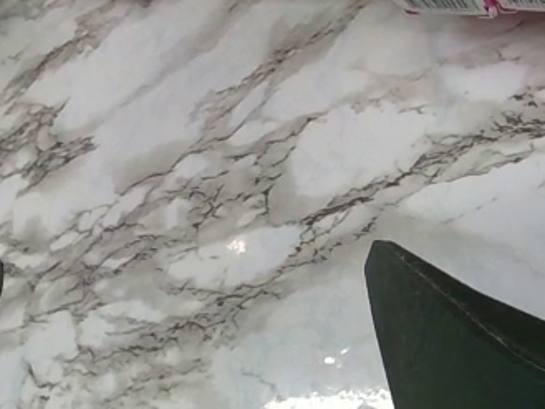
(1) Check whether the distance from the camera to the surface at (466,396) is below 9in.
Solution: yes
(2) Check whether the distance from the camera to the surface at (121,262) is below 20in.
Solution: yes
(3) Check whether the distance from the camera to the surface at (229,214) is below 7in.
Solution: no
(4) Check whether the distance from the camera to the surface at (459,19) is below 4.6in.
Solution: no
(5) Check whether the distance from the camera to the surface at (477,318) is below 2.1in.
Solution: no
